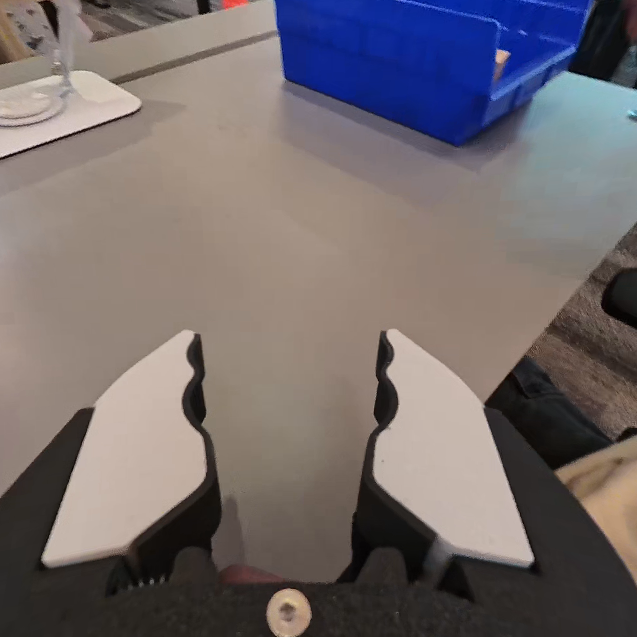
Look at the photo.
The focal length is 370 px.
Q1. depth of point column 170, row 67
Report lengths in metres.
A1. It's 0.559 m away.

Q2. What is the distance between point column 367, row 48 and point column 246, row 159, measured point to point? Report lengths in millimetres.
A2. About 176 mm, straight-line.

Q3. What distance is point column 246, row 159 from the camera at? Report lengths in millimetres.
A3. The camera is 390 mm from point column 246, row 159.

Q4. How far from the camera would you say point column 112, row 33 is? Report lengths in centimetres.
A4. Estimated at 300.1 cm.

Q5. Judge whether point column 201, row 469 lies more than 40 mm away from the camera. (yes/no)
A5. Yes

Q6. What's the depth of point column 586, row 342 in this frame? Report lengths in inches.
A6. The camera is 48.0 in from point column 586, row 342.

